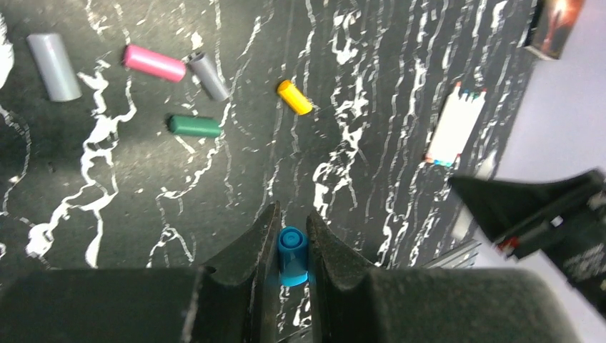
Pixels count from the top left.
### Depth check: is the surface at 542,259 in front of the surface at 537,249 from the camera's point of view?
Nope.

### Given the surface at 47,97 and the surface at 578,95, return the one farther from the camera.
The surface at 578,95.

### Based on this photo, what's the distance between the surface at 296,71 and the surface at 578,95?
About 0.634 m.

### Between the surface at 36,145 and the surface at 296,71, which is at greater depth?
The surface at 296,71.

